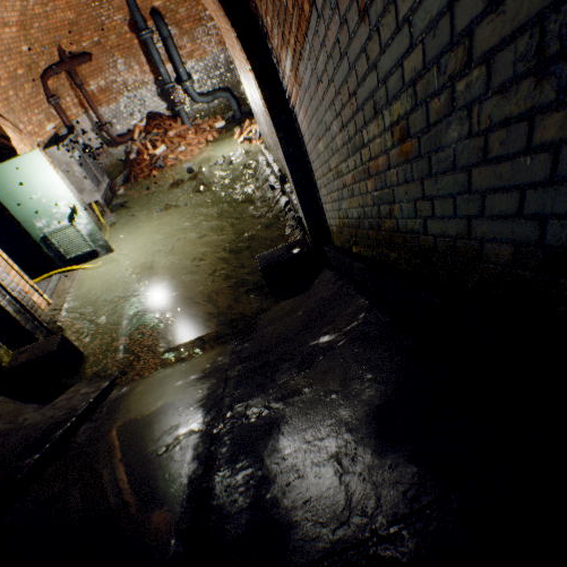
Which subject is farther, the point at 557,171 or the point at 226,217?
the point at 226,217

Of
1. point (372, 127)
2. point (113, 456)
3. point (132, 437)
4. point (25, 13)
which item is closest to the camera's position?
point (372, 127)

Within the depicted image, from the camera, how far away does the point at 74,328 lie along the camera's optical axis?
19.4 ft

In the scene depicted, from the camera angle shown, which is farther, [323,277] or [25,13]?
[25,13]

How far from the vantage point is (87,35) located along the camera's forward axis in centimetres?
968

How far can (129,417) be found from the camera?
3372 millimetres

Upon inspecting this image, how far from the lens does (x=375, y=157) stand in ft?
6.25

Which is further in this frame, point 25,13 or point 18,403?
point 25,13

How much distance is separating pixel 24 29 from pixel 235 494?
1008 cm

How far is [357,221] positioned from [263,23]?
1811mm

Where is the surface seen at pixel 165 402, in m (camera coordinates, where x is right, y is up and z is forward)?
(-1.09, -1.12, 3.37)

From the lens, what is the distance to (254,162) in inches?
345

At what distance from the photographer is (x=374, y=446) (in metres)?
1.39

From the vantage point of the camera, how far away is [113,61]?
10545 mm

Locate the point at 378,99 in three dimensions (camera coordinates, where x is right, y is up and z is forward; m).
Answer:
(0.41, 0.80, 1.59)

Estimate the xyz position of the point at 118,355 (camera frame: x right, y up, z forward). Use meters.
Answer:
(-2.43, -1.08, 5.38)

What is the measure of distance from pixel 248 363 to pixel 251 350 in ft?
1.04

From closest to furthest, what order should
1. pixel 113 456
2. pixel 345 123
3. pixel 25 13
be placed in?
pixel 345 123 → pixel 113 456 → pixel 25 13

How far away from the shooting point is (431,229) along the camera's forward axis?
1562 mm

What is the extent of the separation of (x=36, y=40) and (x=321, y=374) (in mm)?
10183

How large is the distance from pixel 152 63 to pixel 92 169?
14.6 feet

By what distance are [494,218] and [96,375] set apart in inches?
202

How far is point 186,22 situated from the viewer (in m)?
11.0
